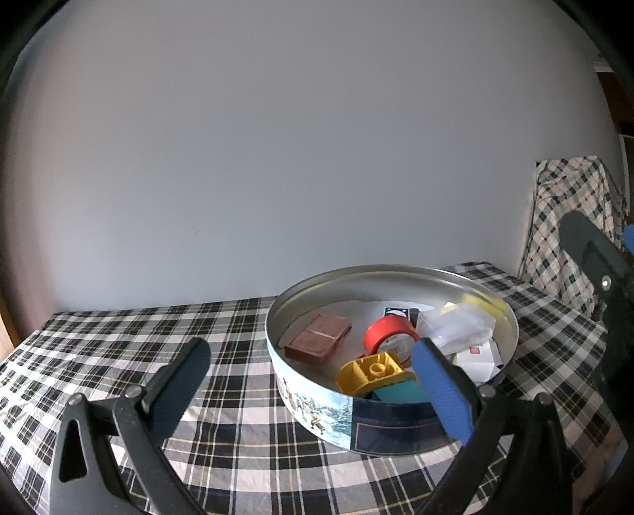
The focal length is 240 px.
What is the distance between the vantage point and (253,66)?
0.301 metres

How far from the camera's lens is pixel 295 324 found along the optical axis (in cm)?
28.3

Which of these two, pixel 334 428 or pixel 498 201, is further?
pixel 498 201

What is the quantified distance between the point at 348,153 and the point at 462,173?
26.3 centimetres

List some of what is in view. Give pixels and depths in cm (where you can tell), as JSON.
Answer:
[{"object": "yellow toy brick", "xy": [371, 370], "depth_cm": 17.3}, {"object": "round metal tin", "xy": [317, 404], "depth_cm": 14.2}, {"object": "teal brick", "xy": [400, 392], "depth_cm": 15.0}, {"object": "brown block", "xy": [319, 338], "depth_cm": 22.4}, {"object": "clear plastic case", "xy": [456, 325]}, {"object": "plaid tablecloth", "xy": [119, 329], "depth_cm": 32.0}]

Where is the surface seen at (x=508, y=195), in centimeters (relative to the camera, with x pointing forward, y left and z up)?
(44.8, -51.1, 19.7)

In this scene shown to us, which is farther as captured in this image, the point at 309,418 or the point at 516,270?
the point at 516,270

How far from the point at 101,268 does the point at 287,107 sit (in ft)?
1.619

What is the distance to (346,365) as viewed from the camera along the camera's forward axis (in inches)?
7.13

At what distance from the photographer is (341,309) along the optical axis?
0.337 meters

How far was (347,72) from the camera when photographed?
0.323m

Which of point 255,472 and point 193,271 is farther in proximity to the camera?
point 193,271

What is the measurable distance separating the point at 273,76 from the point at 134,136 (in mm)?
281

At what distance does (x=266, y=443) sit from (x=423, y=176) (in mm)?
481

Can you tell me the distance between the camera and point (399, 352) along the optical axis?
20.8 centimetres

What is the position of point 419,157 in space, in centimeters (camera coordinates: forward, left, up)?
(39.5, -20.8, 21.8)

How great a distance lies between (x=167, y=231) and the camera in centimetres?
38.2

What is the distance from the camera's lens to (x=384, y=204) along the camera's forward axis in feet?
1.374
